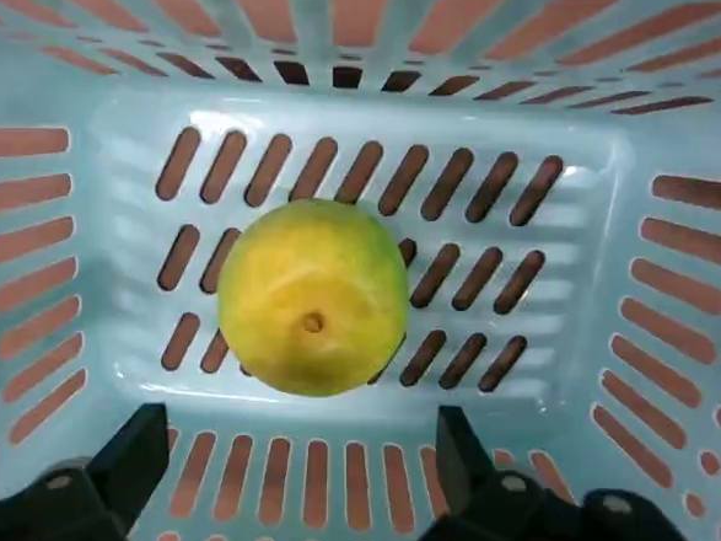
| side shift to align with the light blue basket at <50, 43> | 7.8 centimetres to the left. |
| gripper line to the light blue basket at <50, 43>, vertical (wrist cam) | 11.8 centimetres up. |
